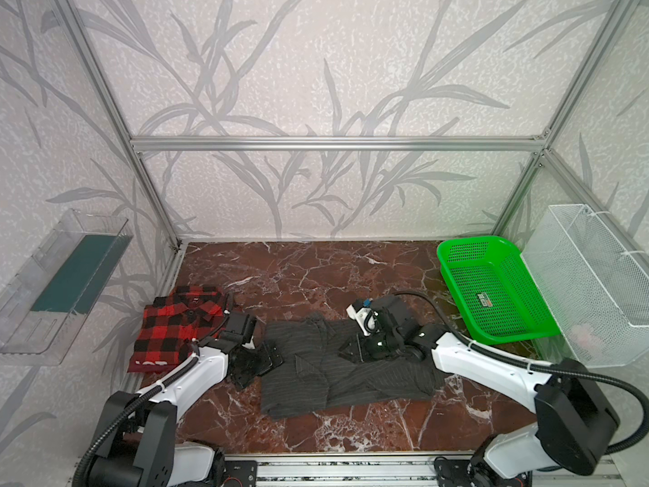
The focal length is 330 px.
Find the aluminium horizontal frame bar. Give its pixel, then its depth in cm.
(183, 142), 95.8 cm
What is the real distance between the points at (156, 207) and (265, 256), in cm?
39.7
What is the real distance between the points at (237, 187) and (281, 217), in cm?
18.9
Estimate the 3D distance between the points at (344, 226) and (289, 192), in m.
0.251
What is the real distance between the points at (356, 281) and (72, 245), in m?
0.791
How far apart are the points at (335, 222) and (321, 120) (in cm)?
38.5
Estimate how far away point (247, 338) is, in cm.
74.6
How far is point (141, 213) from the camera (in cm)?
107.9
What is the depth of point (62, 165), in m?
0.752
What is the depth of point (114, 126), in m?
0.910
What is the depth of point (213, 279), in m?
1.145
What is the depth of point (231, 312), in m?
0.747
